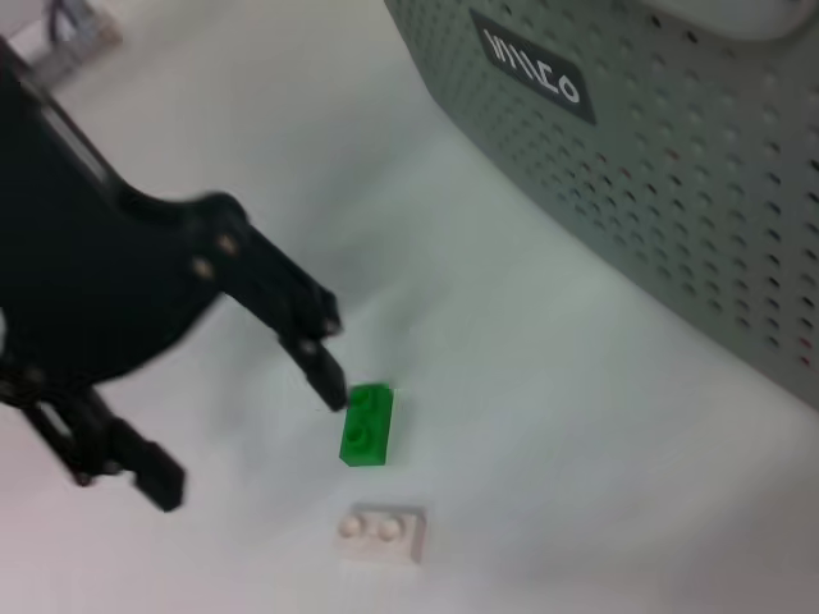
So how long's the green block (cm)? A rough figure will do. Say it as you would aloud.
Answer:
Three centimetres.
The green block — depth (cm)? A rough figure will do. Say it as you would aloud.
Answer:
Twenty-nine centimetres.
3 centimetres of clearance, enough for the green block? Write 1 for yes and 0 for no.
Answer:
1
